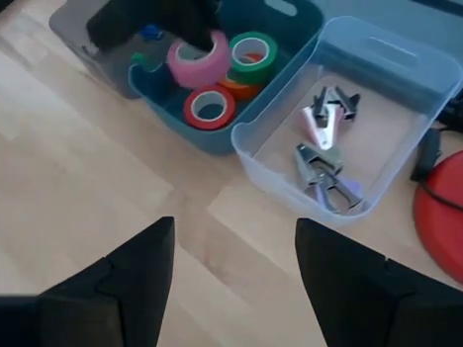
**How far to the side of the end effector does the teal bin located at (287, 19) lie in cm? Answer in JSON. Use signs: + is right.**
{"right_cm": 8}

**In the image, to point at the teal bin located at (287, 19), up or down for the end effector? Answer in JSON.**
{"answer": "up"}

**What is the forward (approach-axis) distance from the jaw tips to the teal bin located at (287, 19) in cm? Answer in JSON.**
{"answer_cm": 33}

